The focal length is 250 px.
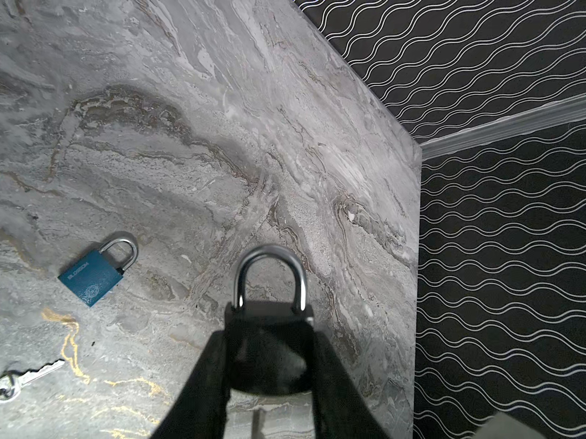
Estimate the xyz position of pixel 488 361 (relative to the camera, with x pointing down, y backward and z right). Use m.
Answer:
(0.272, -0.566, 0.400)

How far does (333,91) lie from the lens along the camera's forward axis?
501 millimetres

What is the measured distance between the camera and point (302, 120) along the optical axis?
43.2 cm

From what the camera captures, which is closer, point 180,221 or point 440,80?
point 180,221

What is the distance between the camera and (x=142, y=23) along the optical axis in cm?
26.3

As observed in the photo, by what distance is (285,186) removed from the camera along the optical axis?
1.289 feet

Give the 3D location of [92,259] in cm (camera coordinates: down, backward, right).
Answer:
(3.4, -21.2, -18.5)

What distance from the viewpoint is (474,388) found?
0.57 meters

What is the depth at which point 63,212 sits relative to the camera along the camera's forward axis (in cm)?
20.9

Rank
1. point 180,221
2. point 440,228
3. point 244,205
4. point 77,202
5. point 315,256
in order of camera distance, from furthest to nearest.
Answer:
point 440,228 > point 315,256 > point 244,205 > point 180,221 > point 77,202

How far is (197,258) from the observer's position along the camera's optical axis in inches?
11.42

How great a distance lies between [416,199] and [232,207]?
22.48 inches

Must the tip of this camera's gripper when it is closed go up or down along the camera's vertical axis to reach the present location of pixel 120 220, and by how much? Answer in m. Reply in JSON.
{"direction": "up", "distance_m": 0.045}

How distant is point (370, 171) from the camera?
564 millimetres

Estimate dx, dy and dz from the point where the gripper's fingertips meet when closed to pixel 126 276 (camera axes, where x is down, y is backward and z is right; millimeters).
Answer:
(9, -144, -161)

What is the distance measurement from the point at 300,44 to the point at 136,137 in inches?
13.64

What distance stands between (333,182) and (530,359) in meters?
0.49

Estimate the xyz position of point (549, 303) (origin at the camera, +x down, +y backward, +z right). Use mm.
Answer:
(149, -530, 487)

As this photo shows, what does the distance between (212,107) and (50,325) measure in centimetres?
27.5

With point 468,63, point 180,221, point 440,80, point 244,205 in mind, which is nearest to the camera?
point 180,221

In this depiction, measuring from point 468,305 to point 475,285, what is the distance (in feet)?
0.16

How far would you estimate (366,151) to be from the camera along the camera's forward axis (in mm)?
562

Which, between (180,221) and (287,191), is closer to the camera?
(180,221)

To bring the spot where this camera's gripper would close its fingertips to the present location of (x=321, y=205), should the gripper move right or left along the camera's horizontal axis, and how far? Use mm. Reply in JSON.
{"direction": "right", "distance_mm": 59}

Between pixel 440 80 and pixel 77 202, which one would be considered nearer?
pixel 77 202

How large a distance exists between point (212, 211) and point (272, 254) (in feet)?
0.80

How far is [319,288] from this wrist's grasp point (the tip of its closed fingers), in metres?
0.34
